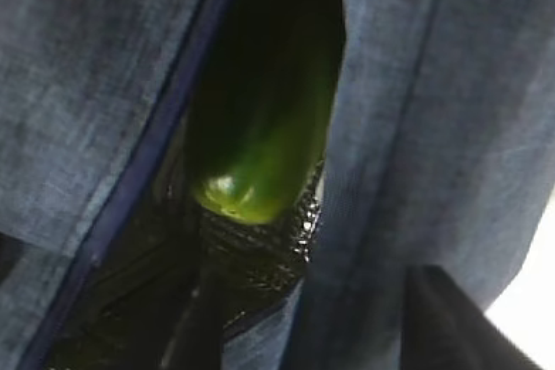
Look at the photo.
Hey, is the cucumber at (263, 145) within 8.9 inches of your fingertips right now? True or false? True
